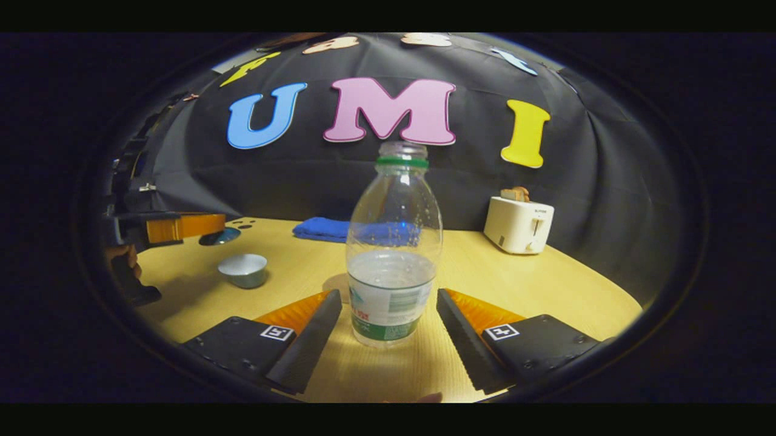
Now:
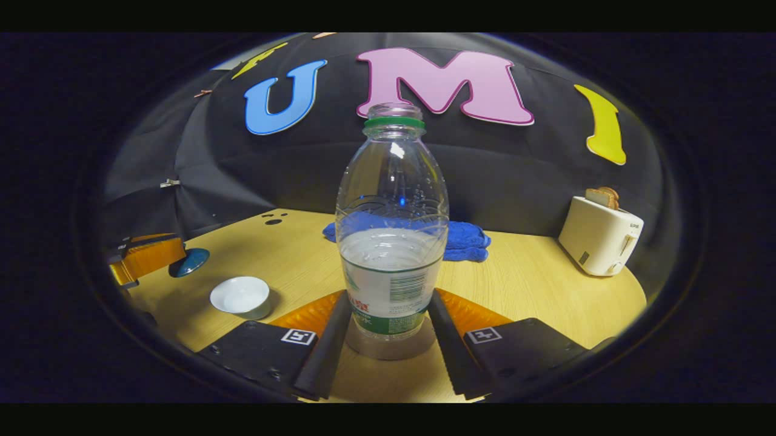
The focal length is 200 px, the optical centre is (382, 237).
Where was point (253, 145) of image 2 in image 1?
[229, 156]
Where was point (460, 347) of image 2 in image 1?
on the gripper
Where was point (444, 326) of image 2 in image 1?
on the gripper
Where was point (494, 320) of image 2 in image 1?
on the gripper
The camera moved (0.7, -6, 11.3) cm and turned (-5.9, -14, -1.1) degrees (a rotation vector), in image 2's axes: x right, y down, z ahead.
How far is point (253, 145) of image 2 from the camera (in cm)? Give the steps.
Same point in image 1: (229, 156)
Lens distortion: too large to triangulate
Estimated depth: about 53.1 cm
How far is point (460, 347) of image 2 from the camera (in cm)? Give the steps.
Same point in image 1: it moves with the camera, so can't triangulate
Estimated depth: about 7.5 cm
